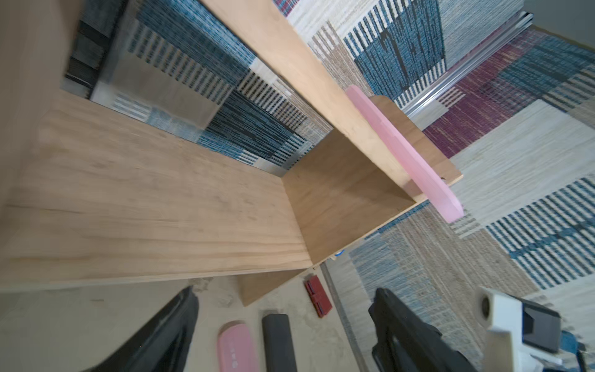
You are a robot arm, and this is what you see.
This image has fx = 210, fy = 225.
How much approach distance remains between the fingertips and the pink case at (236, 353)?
15.8 centimetres.
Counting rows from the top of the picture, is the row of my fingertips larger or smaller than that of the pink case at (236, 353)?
Smaller.
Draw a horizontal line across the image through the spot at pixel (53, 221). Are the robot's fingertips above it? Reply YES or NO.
NO.
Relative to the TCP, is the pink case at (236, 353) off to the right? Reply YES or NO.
NO.
